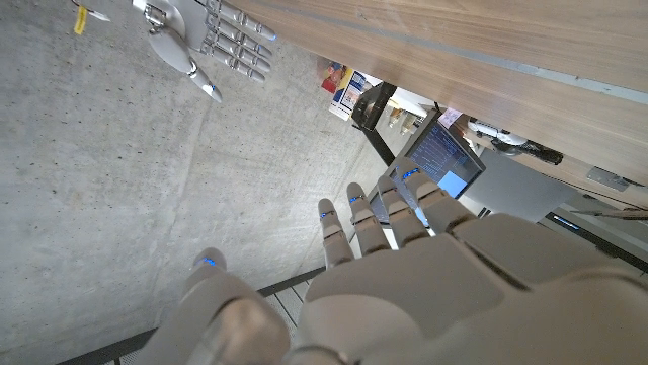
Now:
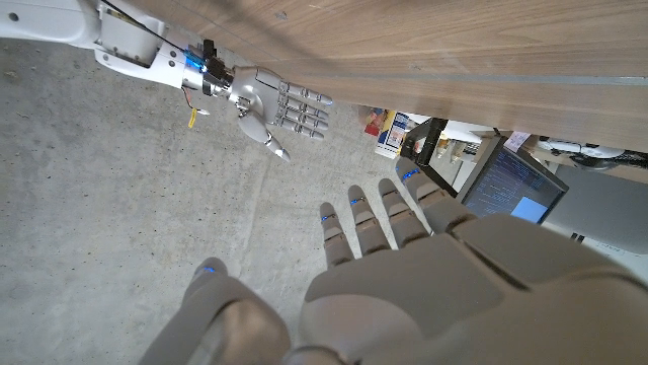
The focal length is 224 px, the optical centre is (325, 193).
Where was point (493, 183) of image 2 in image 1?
[425, 154]
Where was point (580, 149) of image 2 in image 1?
[497, 134]
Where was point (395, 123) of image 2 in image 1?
[351, 82]
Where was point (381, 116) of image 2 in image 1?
[338, 72]
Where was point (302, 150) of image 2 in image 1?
[250, 95]
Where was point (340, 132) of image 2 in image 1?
[295, 82]
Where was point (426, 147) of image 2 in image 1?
[374, 111]
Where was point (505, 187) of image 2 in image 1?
[435, 159]
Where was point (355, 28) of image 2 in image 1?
out of view
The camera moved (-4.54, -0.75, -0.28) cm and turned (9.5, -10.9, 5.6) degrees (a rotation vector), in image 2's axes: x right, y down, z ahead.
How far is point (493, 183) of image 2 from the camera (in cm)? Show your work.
In image 1: (425, 154)
Lens distortion: small
Corrected for the turn = (425, 154) rotated by (-9.5, 10.9, -5.6) degrees = (476, 177)
Shift in x = 476 − 493 = -17 px
Pixels from centre = 476 − 325 = 151 px
Depth = (focal length × move right − pixels from centre × move ahead) / shift = (224 × (-4.54) − 151 × (-0.28)) / (-17) = (-1016.96 − (-42.28)) / (-17) = -974.68 / (-17) = 57.3 cm
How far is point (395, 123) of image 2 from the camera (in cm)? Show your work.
In image 1: (351, 82)
Lens distortion: small, but non-square pixels can throw off triangulation
Estimated depth ≈ 102.4 cm
